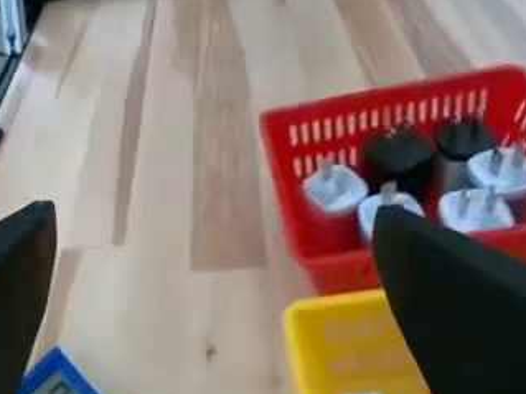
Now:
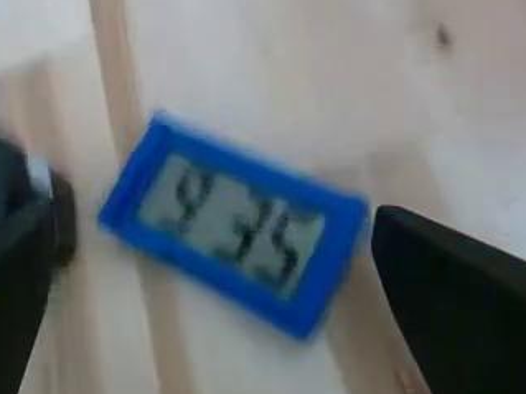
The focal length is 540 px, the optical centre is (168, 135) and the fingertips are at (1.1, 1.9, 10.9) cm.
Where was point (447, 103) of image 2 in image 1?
[197, 387]
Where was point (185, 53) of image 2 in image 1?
[92, 314]
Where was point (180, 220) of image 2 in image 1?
out of view
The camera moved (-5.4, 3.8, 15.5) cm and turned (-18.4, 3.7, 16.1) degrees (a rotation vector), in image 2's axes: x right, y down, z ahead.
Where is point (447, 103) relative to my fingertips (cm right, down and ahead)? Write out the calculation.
Same point in image 1: (197, 387)
Lens distortion: small
With the camera's turn undone = (197, 387) rotated by (18.4, -3.7, -16.1) degrees = (201, 188)
Parallax in x = 201 - 447 = -246 px
Pixels from centre = 201 - 168 = 33 px
Depth = (focal length * move right - pixels from centre * move ahead) / parallax = (540 * (-5.4) - 33 * 15.5) / (-246) = (-2916 - 511.5) / (-246) = -3427.5 / (-246) = 13.9 cm
Right of the camera = (x - centre x) * depth / focal length = (447 - 168) * 13.9 / 540 = 7.2 cm
Down from the camera = (y - centre y) * depth / focal length = (103 - 135) * 13.9 / 540 = -0.8 cm
Offset = (right, down, depth) - fingertips = (7.2, -0.8, 13.9) - (1.1, 1.9, 10.9) = (6.1, -2.7, 3.0) cm
Between the fingers? no
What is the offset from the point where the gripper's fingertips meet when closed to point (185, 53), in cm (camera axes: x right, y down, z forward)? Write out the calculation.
Same point in image 1: (92, 314)
Lens distortion: small
With the camera's turn undone = (92, 314) rotated by (18.4, -3.7, -16.1) degrees = (88, 155)
Parallax in y = 155 - 53 = 102 px
Pixels from centre = 155 - 135 = 20 px
Depth = (focal length * move down - pixels from centre * move ahead) / parallax = (540 * 3.8 - 20 * 15.5) / 102 = (2052 - 310) / 102 = 1742 / 102 = 17.1 cm
Right of the camera = (x - centre x) * depth / focal length = (185 - 168) * 17.1 / 540 = 0.5 cm
Down from the camera = (y - centre y) * depth / focal length = (53 - 135) * 17.1 / 540 = -2.6 cm
Offset = (right, down, depth) - fingertips = (0.5, -2.6, 17.1) - (1.1, 1.9, 10.9) = (-0.6, -4.5, 6.2) cm
Between the fingers? no
